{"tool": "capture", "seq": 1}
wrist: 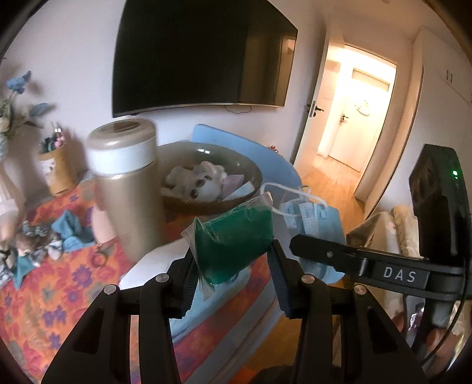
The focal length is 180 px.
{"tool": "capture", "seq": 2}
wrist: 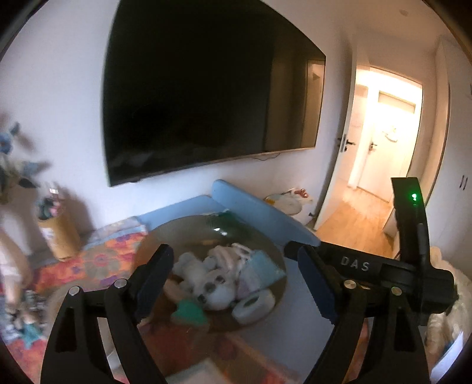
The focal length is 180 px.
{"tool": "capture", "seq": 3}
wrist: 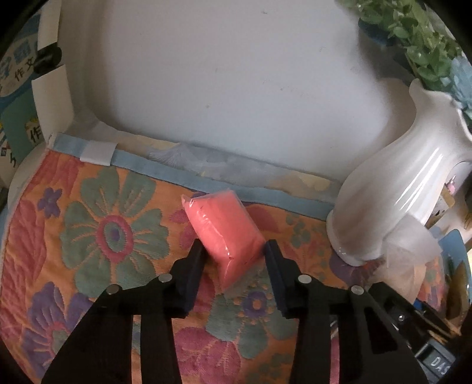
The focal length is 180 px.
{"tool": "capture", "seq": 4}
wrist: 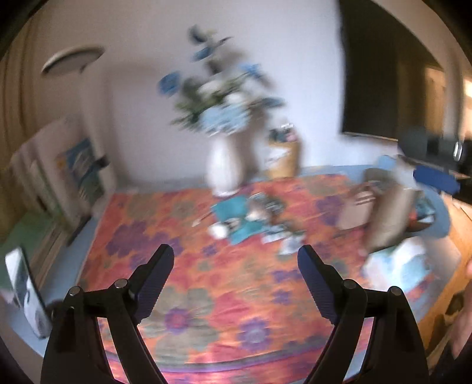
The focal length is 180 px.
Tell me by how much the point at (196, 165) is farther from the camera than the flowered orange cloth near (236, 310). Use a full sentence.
The point at (196, 165) sits deeper in the scene than the flowered orange cloth near (236, 310), by 318 millimeters.

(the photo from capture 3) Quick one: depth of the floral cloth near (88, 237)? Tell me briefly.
The depth of the floral cloth near (88, 237) is 97 millimeters.

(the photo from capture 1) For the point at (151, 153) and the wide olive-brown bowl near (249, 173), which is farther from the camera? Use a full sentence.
As for the point at (151, 153) and the wide olive-brown bowl near (249, 173), the farther away is the wide olive-brown bowl near (249, 173).

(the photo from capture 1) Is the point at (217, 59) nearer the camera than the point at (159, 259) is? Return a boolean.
false

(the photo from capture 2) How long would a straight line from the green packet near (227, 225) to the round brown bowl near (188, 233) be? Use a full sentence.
A string stretched from the green packet near (227, 225) to the round brown bowl near (188, 233) would measure 88 millimeters.

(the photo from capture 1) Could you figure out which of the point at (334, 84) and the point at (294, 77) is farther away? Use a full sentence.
Ranking the point at (334, 84) and the point at (294, 77) by depth, the farther comes out as the point at (334, 84).

